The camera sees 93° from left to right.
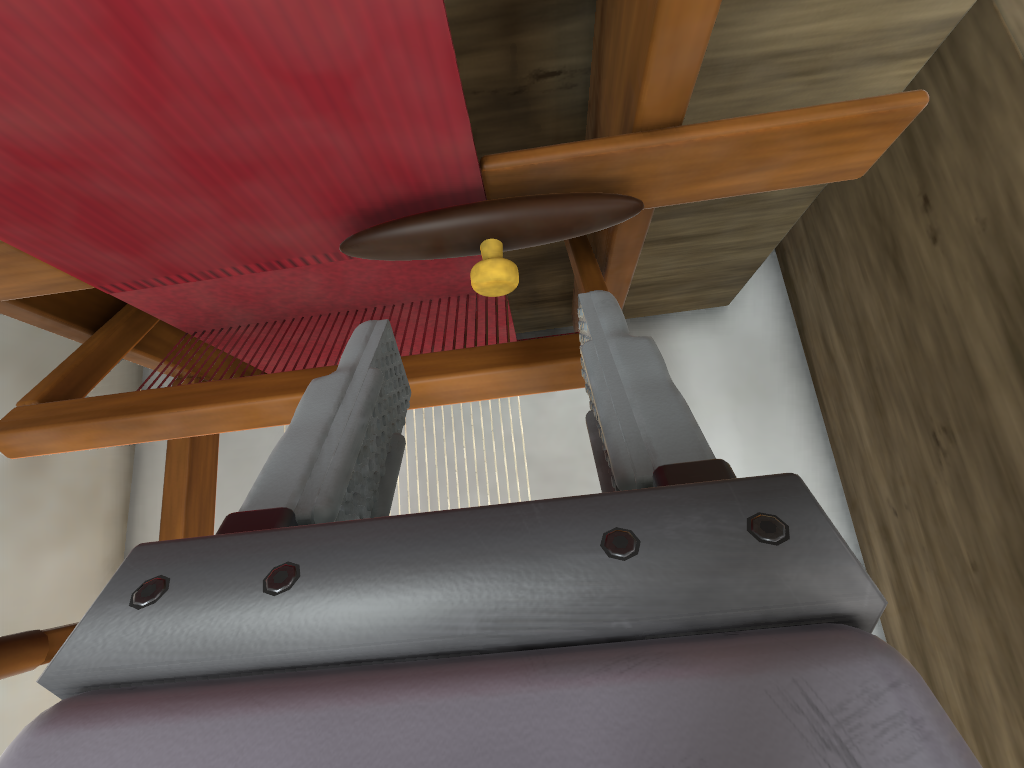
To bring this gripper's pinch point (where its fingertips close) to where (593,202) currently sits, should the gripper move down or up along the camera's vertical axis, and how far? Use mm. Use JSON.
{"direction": "up", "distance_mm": 69}

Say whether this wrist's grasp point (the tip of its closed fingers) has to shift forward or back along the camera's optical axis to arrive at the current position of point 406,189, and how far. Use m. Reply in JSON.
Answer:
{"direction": "forward", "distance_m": 0.066}

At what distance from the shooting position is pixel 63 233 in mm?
223

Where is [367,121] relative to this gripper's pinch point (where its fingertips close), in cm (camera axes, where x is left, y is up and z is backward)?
(4.6, 8.5, -2.8)

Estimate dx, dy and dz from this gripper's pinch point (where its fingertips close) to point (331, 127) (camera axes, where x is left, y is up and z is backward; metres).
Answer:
(0.060, 0.083, -0.029)

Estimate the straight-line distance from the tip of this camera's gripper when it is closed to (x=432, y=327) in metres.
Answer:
0.227

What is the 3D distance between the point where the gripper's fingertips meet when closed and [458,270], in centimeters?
15.3

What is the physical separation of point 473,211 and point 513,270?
31mm

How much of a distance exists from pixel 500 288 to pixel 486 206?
0.036 m

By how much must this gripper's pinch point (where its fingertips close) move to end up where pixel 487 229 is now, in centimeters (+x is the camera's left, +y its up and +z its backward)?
(0.4, 5.7, -6.7)

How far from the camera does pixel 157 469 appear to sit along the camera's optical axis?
703 mm

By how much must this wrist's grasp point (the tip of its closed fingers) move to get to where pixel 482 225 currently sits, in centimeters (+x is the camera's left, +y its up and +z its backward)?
(0.6, 5.9, -6.6)

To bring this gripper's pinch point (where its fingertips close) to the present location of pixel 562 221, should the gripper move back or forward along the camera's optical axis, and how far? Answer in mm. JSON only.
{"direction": "forward", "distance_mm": 68}

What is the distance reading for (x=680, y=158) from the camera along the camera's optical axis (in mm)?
219

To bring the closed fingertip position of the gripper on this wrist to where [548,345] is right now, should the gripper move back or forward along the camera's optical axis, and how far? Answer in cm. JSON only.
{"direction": "forward", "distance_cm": 9.9}

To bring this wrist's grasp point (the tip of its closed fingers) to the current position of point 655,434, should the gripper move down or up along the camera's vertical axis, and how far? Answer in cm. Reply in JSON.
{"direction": "down", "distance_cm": 2.1}

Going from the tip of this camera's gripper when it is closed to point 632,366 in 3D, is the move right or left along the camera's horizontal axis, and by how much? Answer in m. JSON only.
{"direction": "right", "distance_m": 0.033}

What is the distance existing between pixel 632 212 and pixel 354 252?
13.1 centimetres

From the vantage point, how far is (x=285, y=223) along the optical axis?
233mm

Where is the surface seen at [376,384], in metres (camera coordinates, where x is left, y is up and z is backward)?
(0.033, 0.000, -0.120)
